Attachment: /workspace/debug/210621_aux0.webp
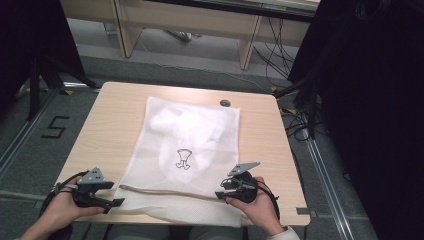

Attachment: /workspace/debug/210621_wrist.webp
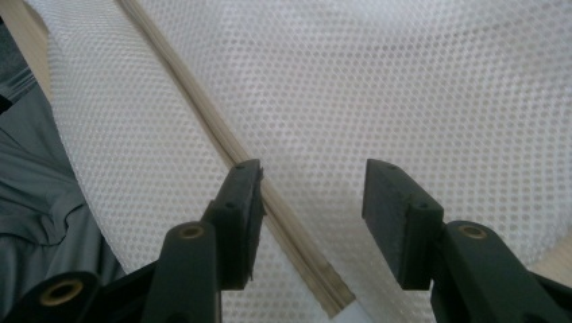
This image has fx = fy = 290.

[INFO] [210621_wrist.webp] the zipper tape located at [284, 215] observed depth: 14.1 cm
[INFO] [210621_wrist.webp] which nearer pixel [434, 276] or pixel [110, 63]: pixel [434, 276]
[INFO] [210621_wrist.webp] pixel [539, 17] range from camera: 14.5 cm
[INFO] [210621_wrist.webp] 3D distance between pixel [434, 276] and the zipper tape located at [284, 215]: 8.0 cm
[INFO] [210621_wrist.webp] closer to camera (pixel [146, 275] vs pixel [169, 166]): pixel [146, 275]
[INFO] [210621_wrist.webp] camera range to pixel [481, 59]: 15.6 cm
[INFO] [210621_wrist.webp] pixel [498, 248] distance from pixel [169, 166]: 14.4 cm
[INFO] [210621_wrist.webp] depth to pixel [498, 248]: 6.1 cm
